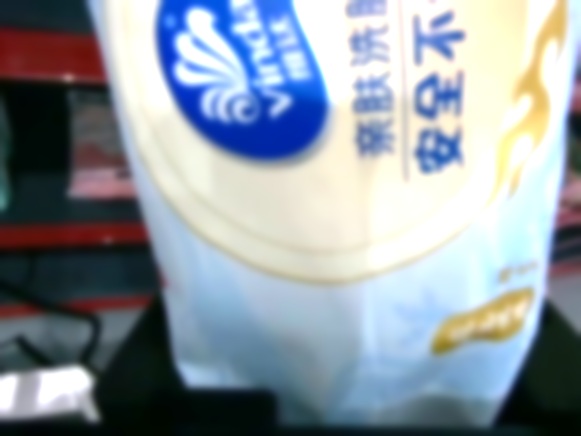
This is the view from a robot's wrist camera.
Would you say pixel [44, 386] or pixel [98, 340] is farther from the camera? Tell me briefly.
Pixel [98, 340], I'd say.
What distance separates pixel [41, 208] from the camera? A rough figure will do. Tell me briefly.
Roughly 27 in from the viewpoint.
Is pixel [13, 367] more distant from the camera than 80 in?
nope
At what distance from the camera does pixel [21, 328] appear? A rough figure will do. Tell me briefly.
Roughly 40 in from the viewpoint.
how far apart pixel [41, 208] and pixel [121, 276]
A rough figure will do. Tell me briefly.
Roughly 16 in in a straight line.
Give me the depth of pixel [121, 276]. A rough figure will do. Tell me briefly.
It's about 41 in away.
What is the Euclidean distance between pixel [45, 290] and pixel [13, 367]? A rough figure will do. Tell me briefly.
Looks like 8 in.
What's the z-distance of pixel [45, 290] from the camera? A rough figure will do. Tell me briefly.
Maybe 39 in.
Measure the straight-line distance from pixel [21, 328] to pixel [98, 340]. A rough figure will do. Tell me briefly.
Close to 7 in.
